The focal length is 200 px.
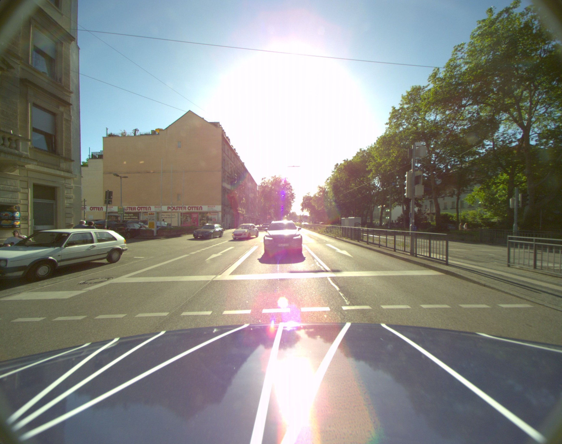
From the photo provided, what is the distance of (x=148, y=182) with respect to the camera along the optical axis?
125 feet

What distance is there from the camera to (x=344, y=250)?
1089 centimetres

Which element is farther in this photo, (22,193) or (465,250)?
(465,250)

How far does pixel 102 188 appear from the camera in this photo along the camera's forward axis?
3969 cm

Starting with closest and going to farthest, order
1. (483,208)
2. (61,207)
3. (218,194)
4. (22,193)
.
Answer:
(22,193)
(61,207)
(218,194)
(483,208)

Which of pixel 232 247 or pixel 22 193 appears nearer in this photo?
pixel 22 193

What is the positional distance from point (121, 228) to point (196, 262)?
13594 millimetres

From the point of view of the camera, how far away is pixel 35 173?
351 inches

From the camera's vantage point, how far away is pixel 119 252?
27.8ft

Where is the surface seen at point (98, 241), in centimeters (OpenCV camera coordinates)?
(-798, 77, 860)

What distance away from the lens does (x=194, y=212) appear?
122 feet

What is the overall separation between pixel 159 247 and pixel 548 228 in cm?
4819

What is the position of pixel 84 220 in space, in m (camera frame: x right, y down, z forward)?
(-11.14, -0.19, 11.11)

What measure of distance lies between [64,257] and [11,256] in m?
1.02

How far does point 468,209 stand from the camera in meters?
44.3

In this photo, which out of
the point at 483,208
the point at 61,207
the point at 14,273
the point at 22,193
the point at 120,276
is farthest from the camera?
the point at 483,208

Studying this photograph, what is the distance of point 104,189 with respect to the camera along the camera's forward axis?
129 ft

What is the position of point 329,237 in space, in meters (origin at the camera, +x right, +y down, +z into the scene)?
(4.59, 1.27, 19.10)

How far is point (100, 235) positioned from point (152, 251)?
460 cm

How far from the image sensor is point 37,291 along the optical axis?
5.33m

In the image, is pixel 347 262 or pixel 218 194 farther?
pixel 218 194

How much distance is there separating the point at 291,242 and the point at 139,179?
136 feet

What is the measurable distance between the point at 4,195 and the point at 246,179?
179 feet
